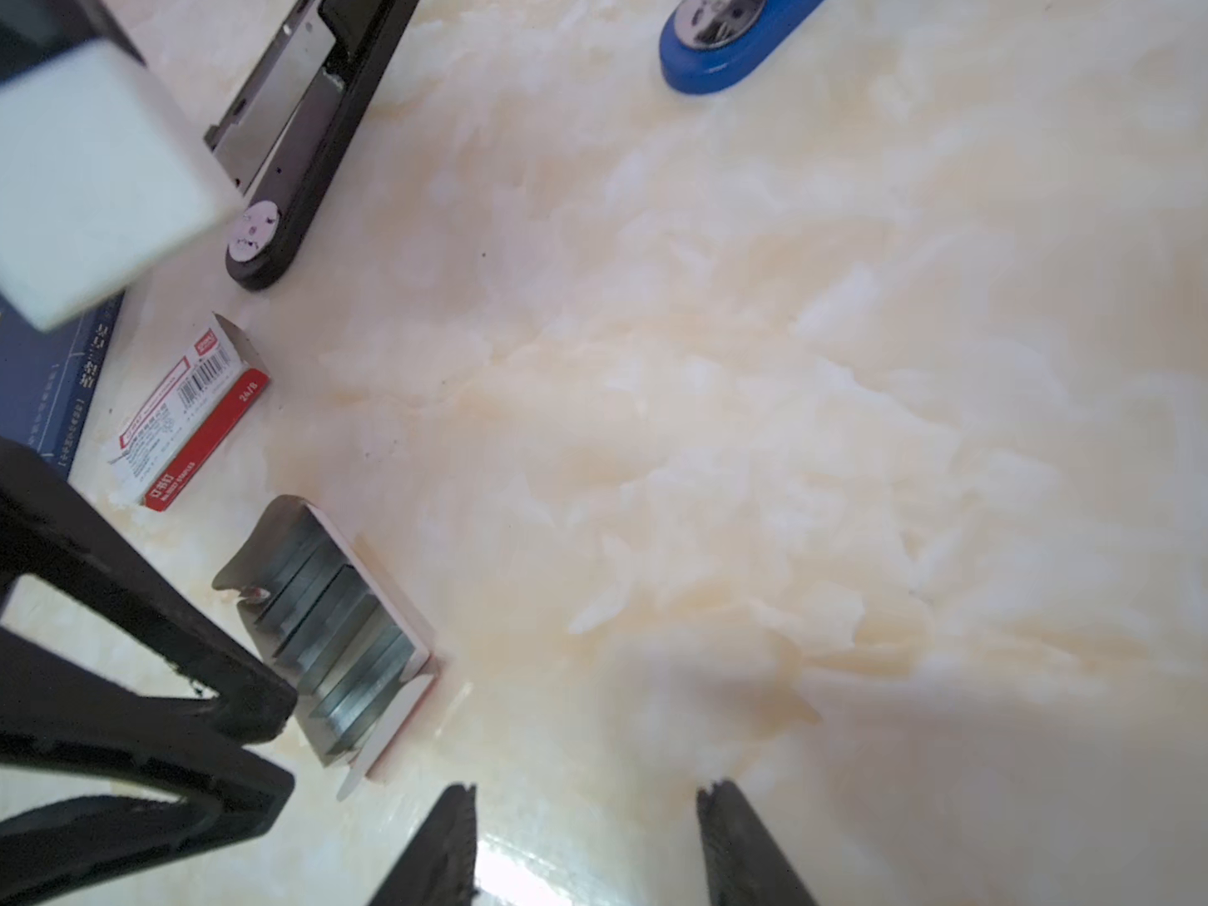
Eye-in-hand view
Which side of the dark blue book seen at [15, 378] do I nudge, right or left, so it ends up farther from the middle of the image? Right
Should a person facing the camera turn right to look at the dark blue book seen at [15, 378]? Yes
When the white-and-red box seen at [215, 381] is dragged toward the photo's centre, which side of it trails, left or right? Left
